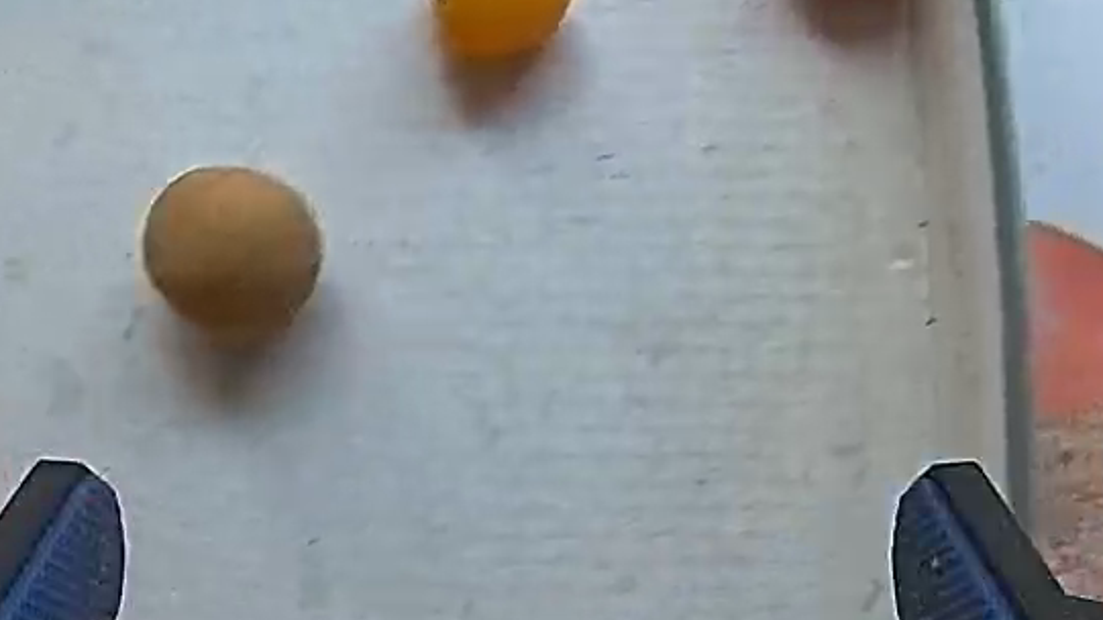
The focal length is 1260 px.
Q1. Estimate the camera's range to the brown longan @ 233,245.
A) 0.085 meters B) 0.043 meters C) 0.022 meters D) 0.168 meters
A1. D) 0.168 meters

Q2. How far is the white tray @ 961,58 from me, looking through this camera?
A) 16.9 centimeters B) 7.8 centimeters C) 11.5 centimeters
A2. A) 16.9 centimeters

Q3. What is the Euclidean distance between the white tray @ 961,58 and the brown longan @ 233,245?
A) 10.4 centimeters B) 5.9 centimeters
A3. A) 10.4 centimeters

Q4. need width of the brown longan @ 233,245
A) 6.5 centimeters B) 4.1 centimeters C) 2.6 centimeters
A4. C) 2.6 centimeters

